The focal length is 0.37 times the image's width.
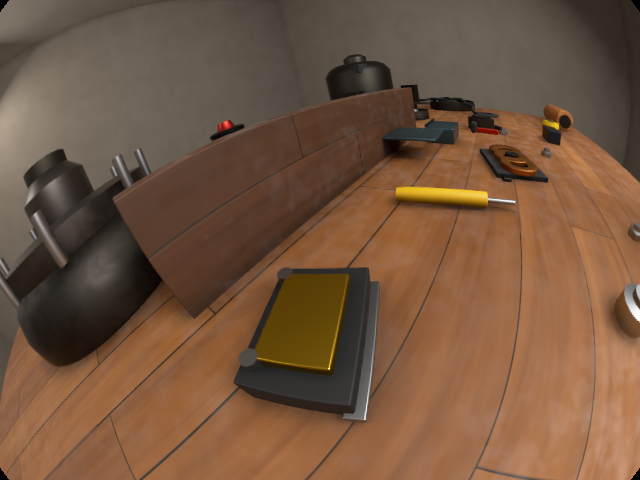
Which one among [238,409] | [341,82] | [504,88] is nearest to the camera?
[238,409]

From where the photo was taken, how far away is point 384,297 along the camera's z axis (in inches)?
9.02

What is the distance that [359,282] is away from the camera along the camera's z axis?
207mm

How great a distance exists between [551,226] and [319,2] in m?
3.73

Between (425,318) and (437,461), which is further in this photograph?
(425,318)

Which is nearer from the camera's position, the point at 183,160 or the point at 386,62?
the point at 183,160

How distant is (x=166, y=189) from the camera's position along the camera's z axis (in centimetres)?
20.3

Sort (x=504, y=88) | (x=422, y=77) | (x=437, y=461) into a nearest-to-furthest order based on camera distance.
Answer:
(x=437, y=461) < (x=504, y=88) < (x=422, y=77)

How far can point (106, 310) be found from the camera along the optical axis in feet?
0.78

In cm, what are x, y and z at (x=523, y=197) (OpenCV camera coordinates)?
(35.8, -7.5, 30.4)

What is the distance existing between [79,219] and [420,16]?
321.4 cm

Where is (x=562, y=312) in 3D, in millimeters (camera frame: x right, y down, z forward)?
(244, 73, 140)

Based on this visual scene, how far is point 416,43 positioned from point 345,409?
3.15m

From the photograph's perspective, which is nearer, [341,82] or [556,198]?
[556,198]

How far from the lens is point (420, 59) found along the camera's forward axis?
6.587 feet

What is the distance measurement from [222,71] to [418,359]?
3243mm

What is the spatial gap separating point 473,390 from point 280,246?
0.30 m

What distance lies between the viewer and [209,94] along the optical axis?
2208 mm

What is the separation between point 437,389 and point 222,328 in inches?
8.77

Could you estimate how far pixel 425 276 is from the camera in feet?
0.78

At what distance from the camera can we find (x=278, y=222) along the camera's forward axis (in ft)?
1.11

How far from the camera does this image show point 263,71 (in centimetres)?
265.0

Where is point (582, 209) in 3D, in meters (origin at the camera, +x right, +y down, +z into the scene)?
(0.471, -0.055, 0.232)
